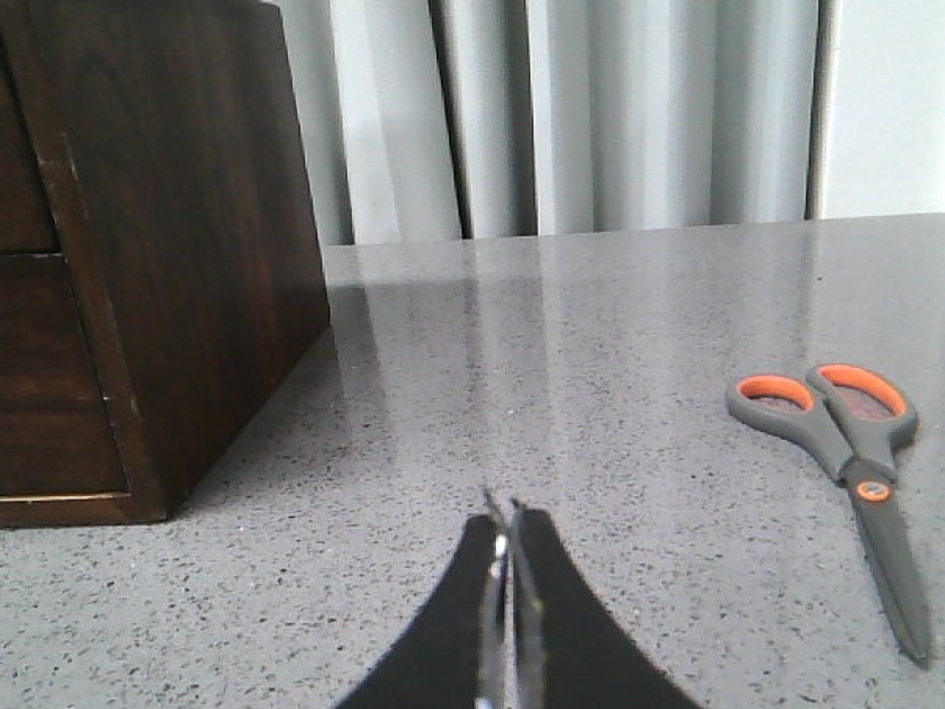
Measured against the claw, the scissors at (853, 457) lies right.
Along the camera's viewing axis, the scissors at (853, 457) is 309 millimeters out.
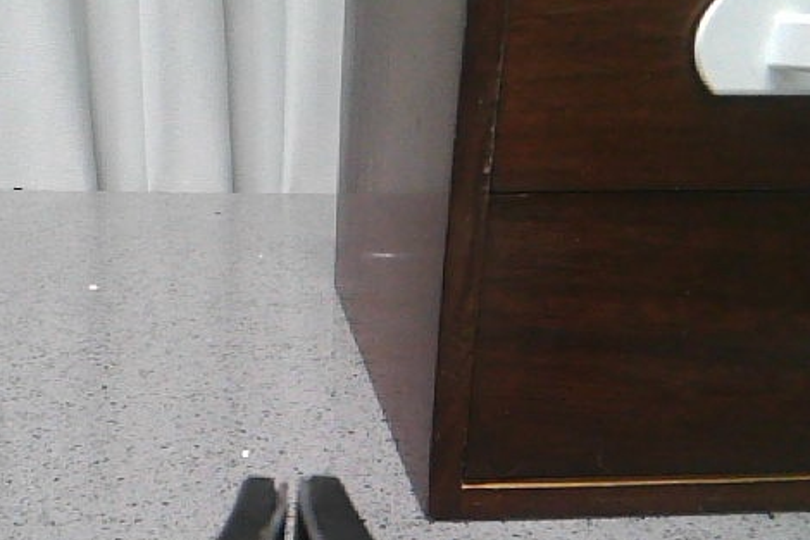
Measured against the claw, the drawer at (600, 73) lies right.
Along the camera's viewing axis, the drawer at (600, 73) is 249 millimeters out.
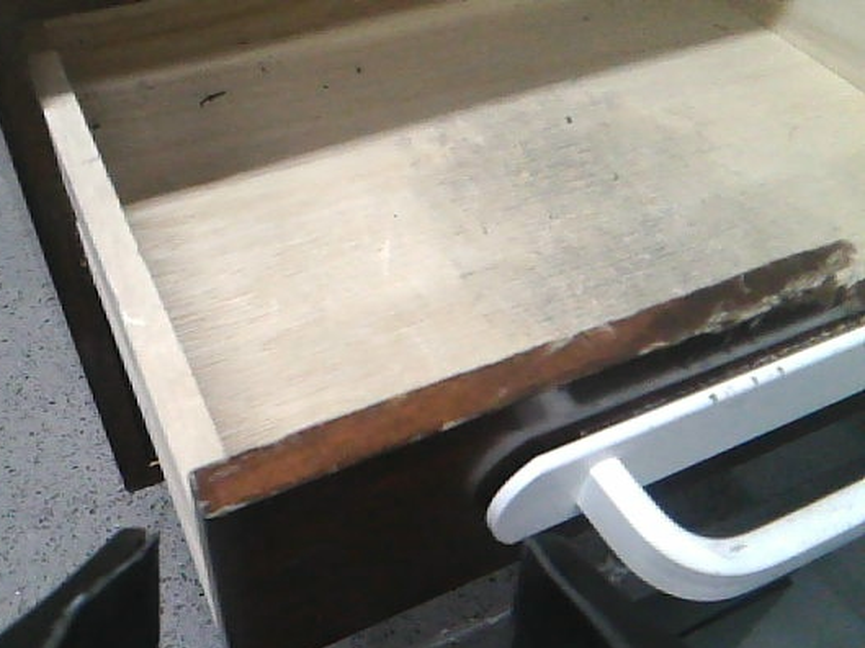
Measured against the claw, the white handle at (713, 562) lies right.
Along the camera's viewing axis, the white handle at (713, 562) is 148 millimeters out.
